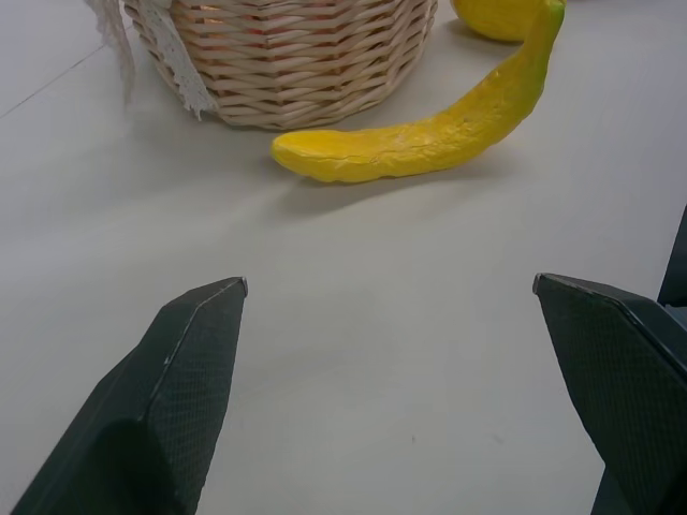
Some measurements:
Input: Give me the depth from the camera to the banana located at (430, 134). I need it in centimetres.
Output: 22.9 cm
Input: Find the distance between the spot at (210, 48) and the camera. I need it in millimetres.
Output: 225 mm
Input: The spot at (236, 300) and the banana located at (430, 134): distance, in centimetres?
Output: 17.0 cm
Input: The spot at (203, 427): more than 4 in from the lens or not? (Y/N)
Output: N
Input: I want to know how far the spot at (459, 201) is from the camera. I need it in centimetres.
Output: 23.2 cm
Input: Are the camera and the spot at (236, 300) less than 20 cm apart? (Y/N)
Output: Y
